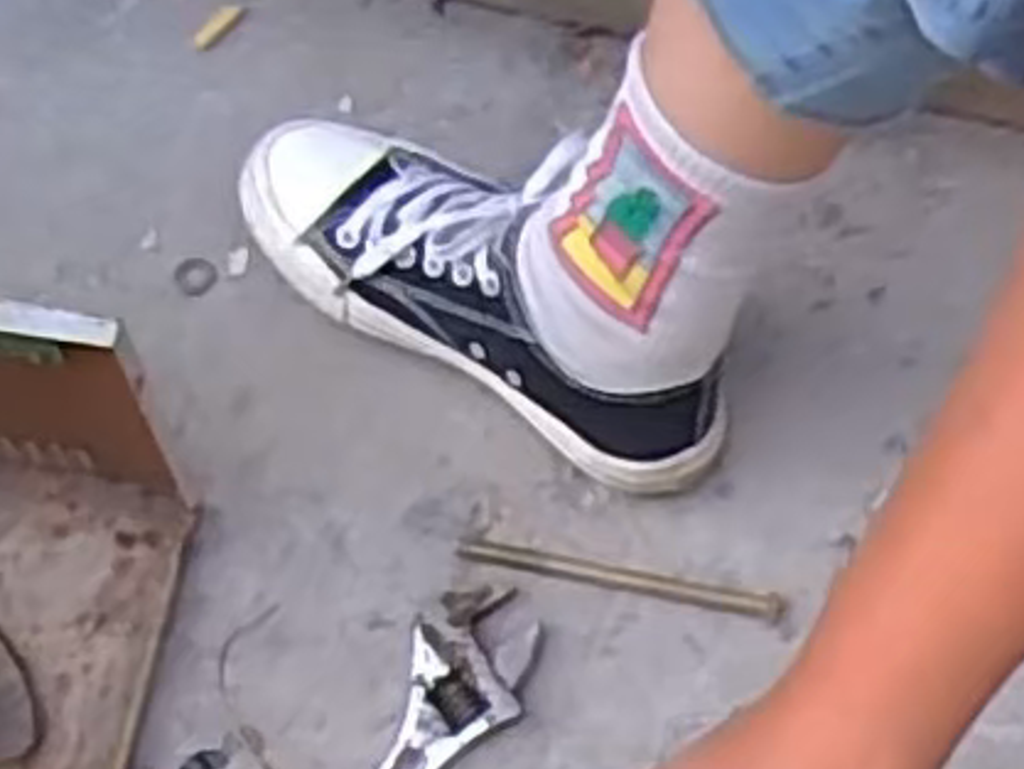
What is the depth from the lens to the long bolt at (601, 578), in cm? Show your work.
Edge pixels: (460, 543), (786, 611)
True size across the view ≈ 14.8 cm
Size in the image = √((786 − 460)² + (611 − 543)²) = 333 px
Focal length ≈ 1590 px
Depth = focal length × true size / size in the image = 1590 × 14.8 / 333 = 70.7 cm
